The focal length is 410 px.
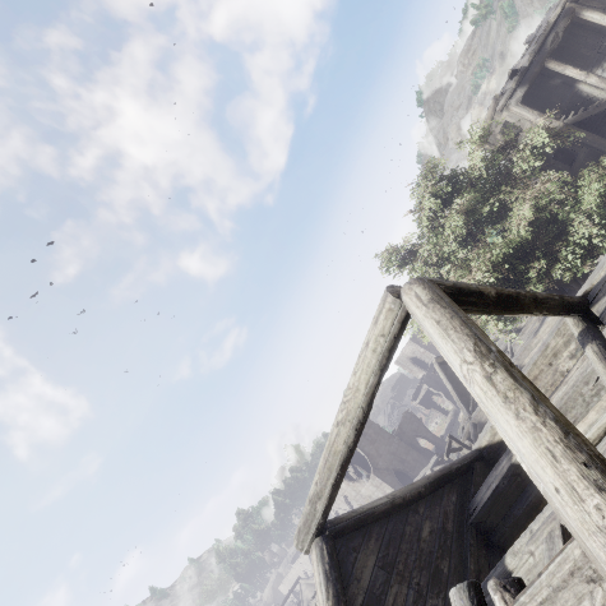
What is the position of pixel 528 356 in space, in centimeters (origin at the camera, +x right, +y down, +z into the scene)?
(1261, 287, 2196)

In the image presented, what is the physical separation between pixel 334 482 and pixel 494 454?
551 centimetres

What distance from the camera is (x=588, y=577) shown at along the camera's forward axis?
272 cm

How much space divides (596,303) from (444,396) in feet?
173

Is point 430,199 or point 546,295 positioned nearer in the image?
point 546,295

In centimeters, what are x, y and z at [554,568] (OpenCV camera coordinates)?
(183, 189, 296)

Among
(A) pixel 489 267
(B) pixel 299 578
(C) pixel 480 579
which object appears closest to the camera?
(C) pixel 480 579

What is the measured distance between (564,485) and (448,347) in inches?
61.9

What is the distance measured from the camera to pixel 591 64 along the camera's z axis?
18.4 metres

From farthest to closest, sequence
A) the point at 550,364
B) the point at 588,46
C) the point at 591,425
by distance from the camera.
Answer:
the point at 588,46
the point at 550,364
the point at 591,425

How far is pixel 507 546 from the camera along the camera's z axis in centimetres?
782

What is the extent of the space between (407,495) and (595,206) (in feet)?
36.8

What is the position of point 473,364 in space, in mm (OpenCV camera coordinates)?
(1543, 528, 3572)

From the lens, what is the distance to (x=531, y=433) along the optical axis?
2.87 metres

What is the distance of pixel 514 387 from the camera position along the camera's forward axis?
10.5 feet

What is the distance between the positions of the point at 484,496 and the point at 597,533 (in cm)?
639

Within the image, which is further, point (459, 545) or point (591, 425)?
point (459, 545)

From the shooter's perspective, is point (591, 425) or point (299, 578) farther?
point (299, 578)

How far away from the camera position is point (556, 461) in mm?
2646

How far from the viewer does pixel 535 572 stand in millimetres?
5414

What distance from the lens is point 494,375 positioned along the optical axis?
3.36 metres

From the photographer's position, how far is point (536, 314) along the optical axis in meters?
6.77

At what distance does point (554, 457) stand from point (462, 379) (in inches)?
43.1
